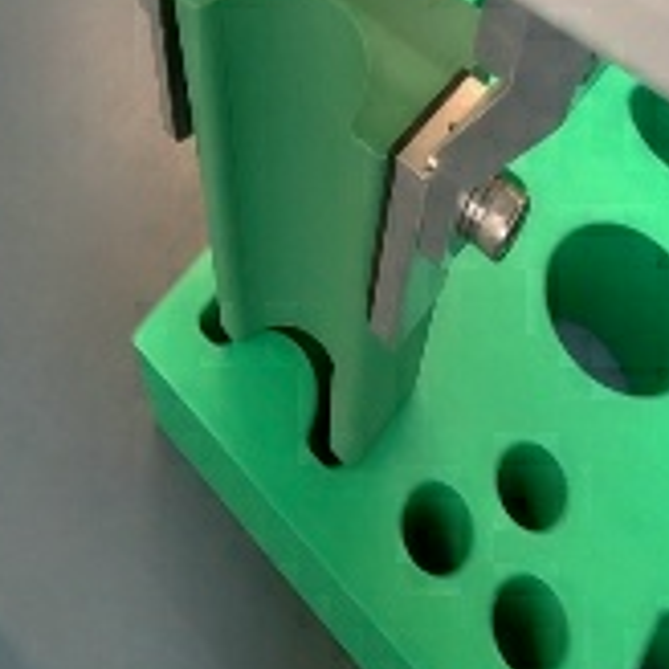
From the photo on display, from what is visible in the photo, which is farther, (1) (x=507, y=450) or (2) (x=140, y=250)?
(2) (x=140, y=250)

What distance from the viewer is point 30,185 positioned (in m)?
0.289

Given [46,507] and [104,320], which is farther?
[104,320]

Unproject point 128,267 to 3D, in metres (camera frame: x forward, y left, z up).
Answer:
(0.277, 0.092, 0.023)

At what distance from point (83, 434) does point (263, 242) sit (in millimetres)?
116

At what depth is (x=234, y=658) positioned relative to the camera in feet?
0.721

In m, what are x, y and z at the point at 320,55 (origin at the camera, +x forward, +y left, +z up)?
(0.136, 0.003, 0.045)

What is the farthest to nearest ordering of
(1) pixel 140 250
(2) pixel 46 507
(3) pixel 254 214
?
(1) pixel 140 250, (2) pixel 46 507, (3) pixel 254 214

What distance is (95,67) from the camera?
0.321 meters

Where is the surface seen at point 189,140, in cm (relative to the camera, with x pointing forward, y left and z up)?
(30.7, 7.1, 7.2)

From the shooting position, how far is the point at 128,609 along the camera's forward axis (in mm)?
222

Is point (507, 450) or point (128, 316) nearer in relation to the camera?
point (507, 450)

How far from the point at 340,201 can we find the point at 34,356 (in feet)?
0.561

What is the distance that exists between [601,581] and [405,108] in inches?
5.11

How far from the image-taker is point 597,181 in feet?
0.825

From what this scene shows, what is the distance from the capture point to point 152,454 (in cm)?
24.5

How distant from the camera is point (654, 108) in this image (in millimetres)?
284

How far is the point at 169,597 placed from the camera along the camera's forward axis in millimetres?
225

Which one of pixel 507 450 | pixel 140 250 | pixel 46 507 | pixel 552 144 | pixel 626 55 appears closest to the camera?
pixel 626 55

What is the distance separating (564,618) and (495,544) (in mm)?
23

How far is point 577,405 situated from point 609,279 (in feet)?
0.211

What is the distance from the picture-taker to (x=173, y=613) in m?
0.223

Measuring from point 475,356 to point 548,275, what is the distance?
0.052 m
